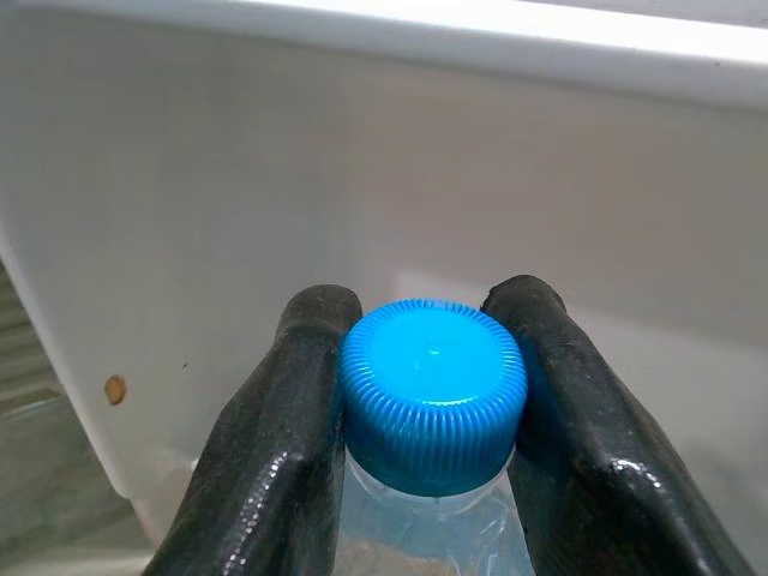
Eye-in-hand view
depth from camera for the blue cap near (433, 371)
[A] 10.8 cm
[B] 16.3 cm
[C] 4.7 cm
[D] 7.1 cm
[D] 7.1 cm
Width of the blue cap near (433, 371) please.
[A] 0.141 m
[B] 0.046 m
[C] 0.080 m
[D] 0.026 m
[D] 0.026 m
